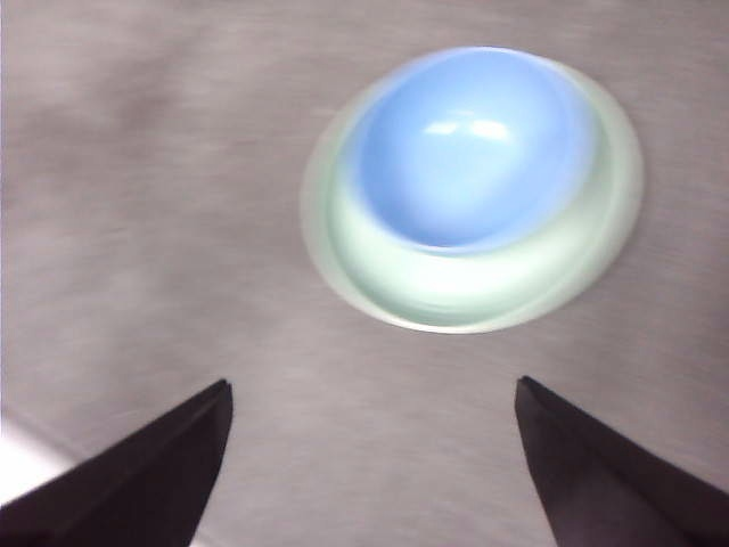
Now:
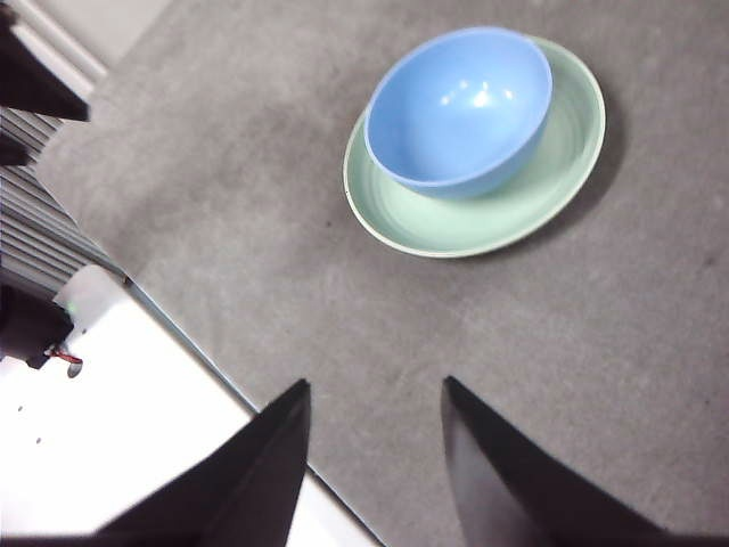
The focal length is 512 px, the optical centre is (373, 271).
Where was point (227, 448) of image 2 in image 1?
on the gripper
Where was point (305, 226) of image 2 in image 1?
[85, 238]
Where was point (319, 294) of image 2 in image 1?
[111, 308]
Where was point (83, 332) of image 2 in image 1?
out of view
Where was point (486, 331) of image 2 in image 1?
[283, 310]
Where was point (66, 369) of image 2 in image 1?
out of view
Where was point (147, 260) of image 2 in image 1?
out of view
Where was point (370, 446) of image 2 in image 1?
hidden
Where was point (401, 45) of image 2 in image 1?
[159, 32]
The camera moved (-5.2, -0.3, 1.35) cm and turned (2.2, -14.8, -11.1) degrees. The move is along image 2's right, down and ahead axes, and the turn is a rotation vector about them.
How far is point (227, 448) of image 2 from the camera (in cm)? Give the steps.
Same point in image 1: it moves with the camera, so can't triangulate
Estimated depth ≈ 8.9 cm
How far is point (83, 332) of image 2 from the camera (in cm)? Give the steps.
Same point in image 1: out of view, so can't triangulate
Estimated depth ≈ 50.5 cm
